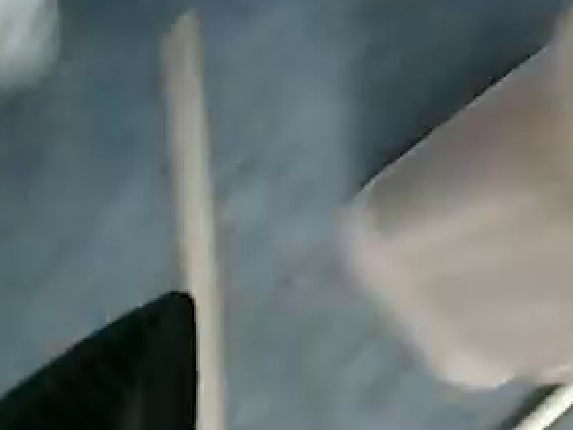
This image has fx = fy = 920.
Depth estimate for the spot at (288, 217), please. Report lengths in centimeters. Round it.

27

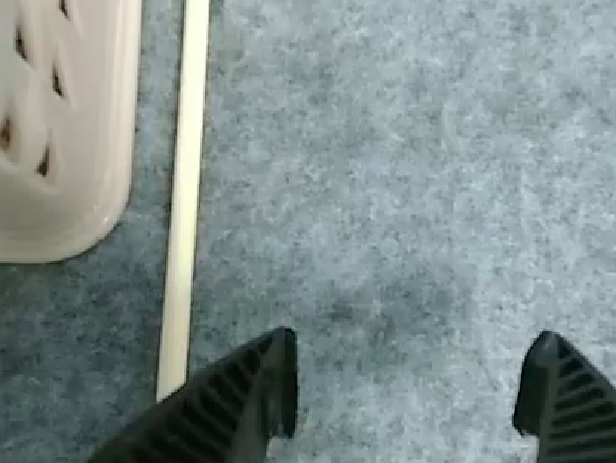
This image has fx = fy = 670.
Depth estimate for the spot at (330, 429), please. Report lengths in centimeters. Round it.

14

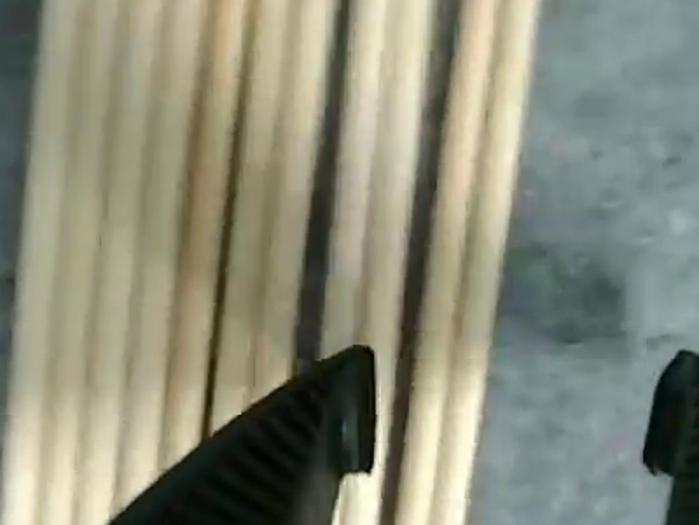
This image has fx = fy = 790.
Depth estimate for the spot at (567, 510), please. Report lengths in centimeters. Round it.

13

